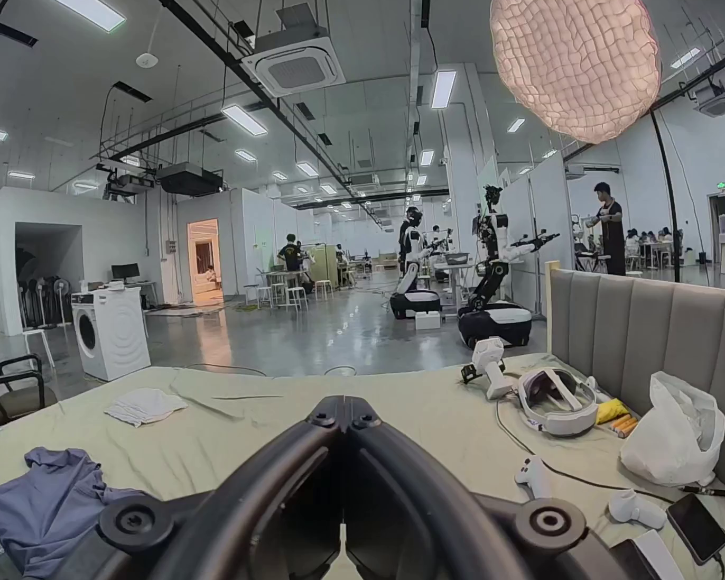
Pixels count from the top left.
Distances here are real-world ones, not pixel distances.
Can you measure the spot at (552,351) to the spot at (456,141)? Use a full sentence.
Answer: The Euclidean distance from the spot at (552,351) to the spot at (456,141) measures 6024 mm.
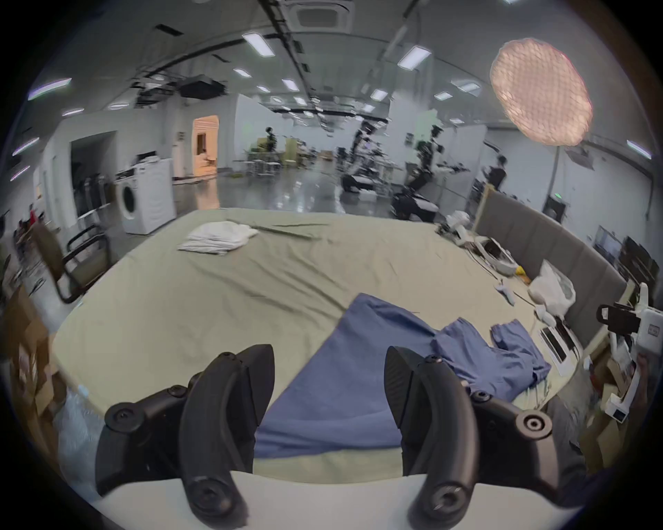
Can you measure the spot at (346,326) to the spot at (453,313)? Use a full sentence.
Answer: The Euclidean distance from the spot at (346,326) to the spot at (453,313) measures 323 mm.
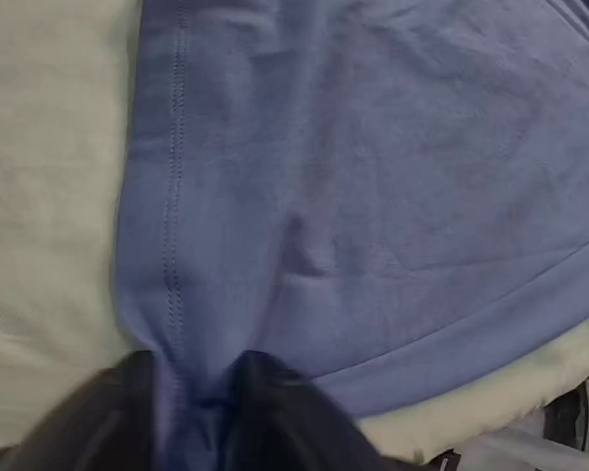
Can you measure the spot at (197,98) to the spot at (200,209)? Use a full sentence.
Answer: The Euclidean distance from the spot at (197,98) to the spot at (200,209) measures 45 mm.
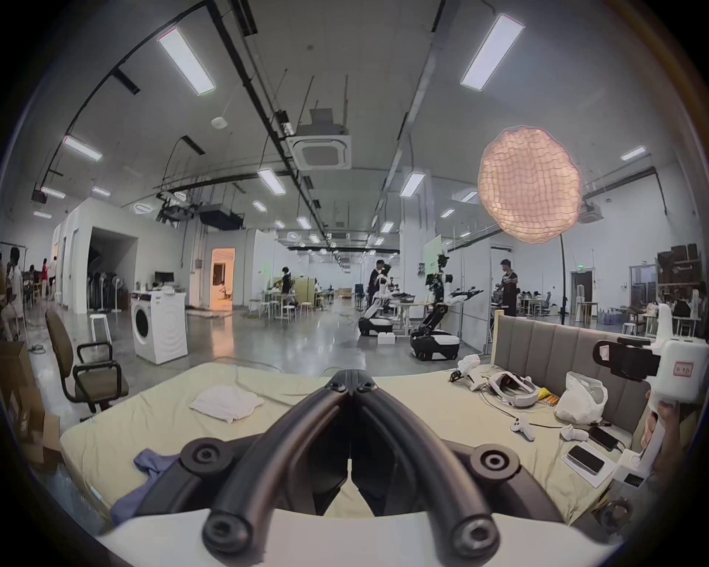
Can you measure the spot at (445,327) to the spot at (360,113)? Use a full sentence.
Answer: The Euclidean distance from the spot at (445,327) to the spot at (360,113) measures 5467 mm.
